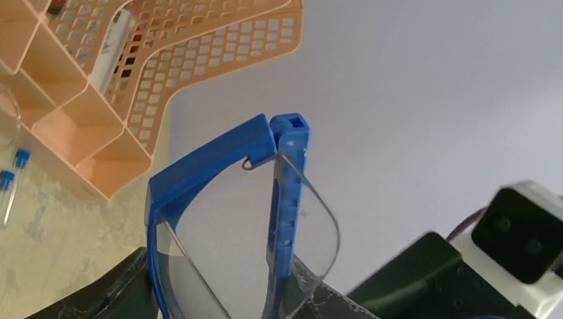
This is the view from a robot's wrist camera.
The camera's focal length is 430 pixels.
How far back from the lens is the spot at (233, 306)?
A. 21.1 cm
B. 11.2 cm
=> B
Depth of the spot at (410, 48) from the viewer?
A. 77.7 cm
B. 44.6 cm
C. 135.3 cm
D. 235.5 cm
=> A
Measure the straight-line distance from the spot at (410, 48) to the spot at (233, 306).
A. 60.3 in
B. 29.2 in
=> B
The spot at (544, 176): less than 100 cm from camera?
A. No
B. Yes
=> B
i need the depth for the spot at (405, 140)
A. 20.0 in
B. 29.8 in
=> B
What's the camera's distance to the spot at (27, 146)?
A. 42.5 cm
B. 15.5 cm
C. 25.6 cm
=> A
